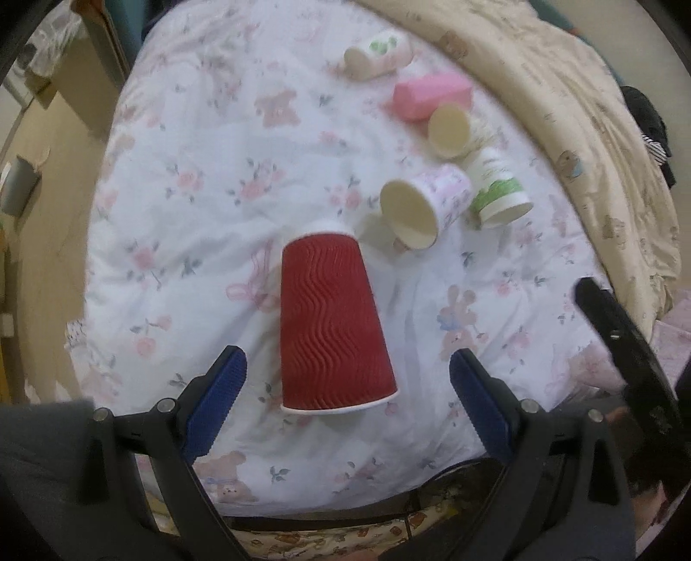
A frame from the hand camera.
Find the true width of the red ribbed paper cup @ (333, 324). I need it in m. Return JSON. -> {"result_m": 0.068}
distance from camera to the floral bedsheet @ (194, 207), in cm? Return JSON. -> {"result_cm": 21.3}
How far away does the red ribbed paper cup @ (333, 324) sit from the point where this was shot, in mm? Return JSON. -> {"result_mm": 162}
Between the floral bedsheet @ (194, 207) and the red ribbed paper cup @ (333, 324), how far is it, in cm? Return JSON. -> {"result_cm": 17.1}
